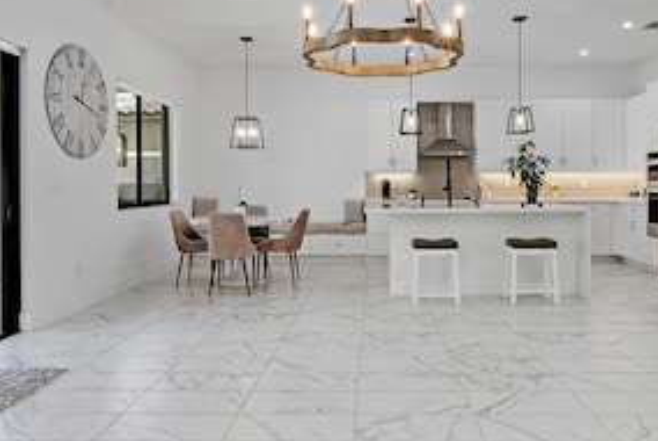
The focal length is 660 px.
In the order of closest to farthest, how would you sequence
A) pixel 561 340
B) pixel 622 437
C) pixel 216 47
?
pixel 622 437
pixel 561 340
pixel 216 47

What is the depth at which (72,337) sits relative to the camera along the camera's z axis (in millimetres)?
5198

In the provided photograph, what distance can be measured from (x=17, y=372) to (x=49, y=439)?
1.24 meters

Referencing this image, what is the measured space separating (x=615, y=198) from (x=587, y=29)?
10.5ft

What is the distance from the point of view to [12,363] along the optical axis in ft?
14.8

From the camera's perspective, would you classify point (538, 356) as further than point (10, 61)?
No

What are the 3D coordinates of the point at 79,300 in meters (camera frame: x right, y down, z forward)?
(-2.24, 0.70, 6.25)

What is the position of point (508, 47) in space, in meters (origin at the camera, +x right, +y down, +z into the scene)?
(2.37, -2.28, 8.35)

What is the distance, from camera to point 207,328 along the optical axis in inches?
214

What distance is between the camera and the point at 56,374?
4224 millimetres

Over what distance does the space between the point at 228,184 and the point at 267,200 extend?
0.66 m

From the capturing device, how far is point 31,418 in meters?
3.48

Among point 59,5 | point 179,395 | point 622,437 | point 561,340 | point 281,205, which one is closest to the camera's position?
point 622,437

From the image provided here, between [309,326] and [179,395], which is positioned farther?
[309,326]

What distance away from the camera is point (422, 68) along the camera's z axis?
4.81 metres

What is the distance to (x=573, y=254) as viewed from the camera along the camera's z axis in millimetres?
6600

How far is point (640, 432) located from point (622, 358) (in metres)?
1.33

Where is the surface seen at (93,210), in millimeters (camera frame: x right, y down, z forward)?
(-2241, -130, 6511)

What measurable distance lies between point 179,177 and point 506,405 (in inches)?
269

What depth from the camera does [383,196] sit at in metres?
10.00

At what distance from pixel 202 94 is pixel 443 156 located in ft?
12.6

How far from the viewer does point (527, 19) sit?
6859 mm

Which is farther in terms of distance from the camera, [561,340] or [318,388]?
[561,340]
